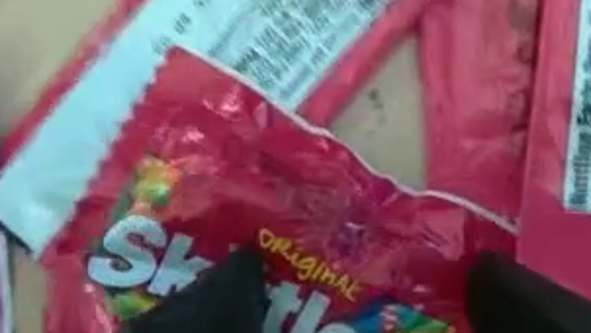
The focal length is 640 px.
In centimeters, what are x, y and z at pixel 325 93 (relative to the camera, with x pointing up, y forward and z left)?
(1.3, 11.6, -0.6)

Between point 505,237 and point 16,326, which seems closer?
point 505,237

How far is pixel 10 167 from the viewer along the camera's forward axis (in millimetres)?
127

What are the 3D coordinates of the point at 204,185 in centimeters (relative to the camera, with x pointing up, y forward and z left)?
(-0.3, 11.6, 1.7)

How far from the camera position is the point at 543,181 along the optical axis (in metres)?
0.108

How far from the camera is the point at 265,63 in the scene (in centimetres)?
11.8

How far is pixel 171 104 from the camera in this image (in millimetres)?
118

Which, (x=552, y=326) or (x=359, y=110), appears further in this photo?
(x=359, y=110)

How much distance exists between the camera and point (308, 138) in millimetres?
114

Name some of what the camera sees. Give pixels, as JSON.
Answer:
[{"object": "candy", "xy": [276, 294]}]

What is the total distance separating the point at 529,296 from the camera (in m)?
0.082

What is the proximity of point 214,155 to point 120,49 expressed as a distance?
0.094ft

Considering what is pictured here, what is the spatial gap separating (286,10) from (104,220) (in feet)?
0.172

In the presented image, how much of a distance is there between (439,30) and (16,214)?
8.9 cm

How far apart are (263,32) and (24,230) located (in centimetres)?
6.1

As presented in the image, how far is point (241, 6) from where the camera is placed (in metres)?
0.119

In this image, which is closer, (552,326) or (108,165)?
(552,326)

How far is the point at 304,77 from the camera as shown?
0.117 meters
